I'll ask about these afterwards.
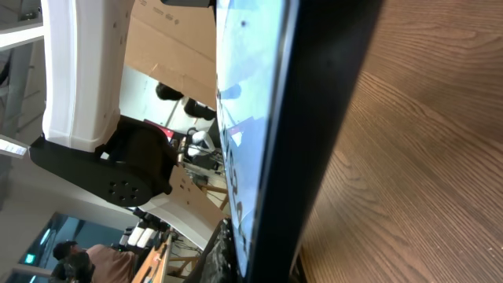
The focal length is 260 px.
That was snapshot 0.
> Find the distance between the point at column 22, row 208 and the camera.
Its depth is about 3.56 meters.
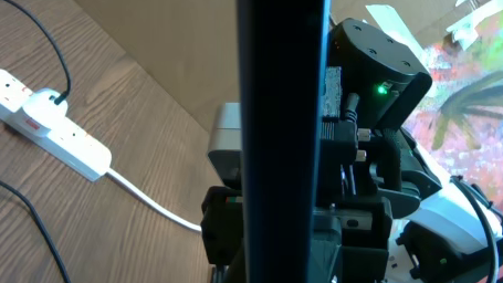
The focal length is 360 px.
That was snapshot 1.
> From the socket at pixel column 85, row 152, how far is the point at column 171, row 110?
Close to 0.35 meters.
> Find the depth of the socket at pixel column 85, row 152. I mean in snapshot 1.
Close to 0.57 meters.
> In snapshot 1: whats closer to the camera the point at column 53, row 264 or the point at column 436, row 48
Going with the point at column 53, row 264.
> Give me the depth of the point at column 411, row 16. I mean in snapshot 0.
0.52 meters from the camera.
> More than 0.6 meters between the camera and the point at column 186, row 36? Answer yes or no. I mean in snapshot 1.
yes
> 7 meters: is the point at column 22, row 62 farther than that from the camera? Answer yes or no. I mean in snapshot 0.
no
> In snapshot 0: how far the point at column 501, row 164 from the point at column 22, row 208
Estimated: 4.87 meters.
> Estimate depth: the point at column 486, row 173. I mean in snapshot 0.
Roughly 0.30 meters.
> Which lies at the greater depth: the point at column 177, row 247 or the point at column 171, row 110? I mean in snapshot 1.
The point at column 171, row 110.
